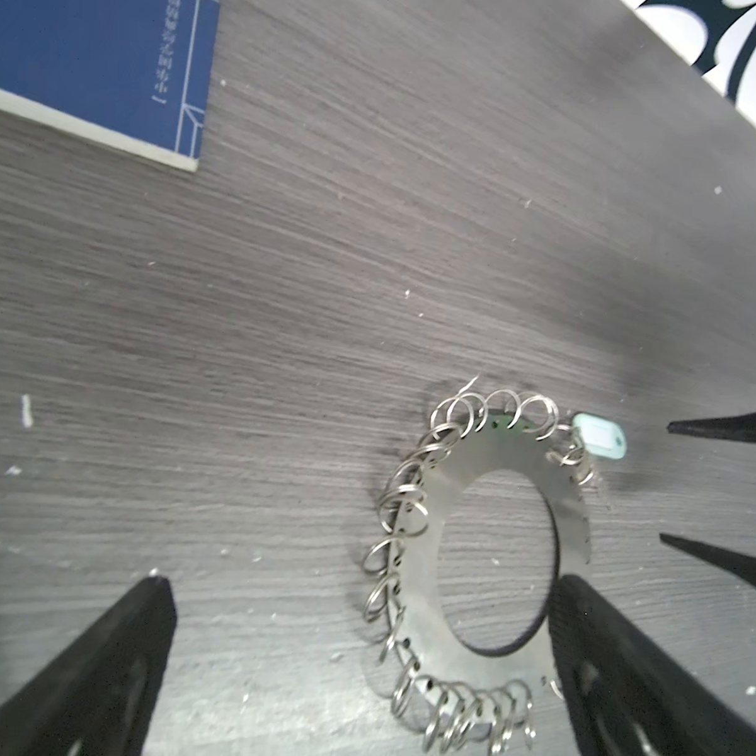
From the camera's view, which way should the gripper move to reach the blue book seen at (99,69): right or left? Left.
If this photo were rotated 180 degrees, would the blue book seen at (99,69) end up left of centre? No.
